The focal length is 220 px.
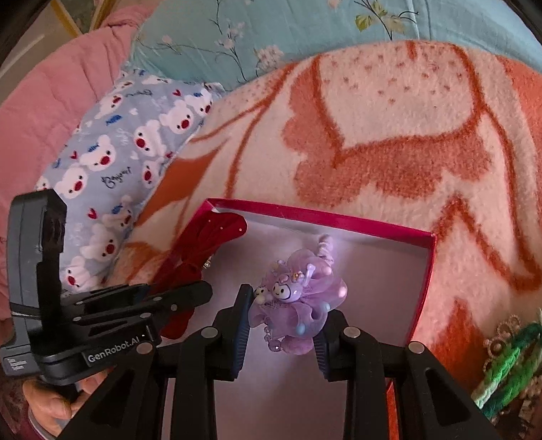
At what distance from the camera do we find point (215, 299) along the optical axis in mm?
177

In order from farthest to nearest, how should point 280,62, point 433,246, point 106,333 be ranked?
1. point 280,62
2. point 433,246
3. point 106,333

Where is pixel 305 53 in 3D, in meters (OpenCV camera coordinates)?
(0.050, -0.257, 0.264)

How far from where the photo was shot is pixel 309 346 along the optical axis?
9.2 cm

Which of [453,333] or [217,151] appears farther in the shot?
[217,151]

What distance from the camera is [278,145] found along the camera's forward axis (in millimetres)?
247

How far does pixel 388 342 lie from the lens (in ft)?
0.32

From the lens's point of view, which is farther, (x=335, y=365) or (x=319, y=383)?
(x=319, y=383)

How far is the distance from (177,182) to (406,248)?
0.35 meters

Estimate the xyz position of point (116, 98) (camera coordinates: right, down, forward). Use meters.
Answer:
(-0.309, -0.248, 0.311)

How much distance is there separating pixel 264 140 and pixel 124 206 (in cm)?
26.9

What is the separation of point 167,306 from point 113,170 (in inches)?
12.03

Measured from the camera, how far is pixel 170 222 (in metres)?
0.29

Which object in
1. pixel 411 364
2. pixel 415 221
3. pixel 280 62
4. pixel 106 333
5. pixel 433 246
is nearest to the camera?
pixel 411 364

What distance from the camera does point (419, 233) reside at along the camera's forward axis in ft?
0.34

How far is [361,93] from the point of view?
8.30 inches

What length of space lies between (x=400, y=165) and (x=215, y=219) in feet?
0.56

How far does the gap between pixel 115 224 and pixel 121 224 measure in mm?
15

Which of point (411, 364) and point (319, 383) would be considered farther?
point (319, 383)

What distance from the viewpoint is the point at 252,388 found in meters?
0.11

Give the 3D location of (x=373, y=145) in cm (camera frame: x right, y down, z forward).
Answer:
(9.4, -7.0, 18.0)

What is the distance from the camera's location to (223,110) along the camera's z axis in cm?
36.9

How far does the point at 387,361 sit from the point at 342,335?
2.1 cm
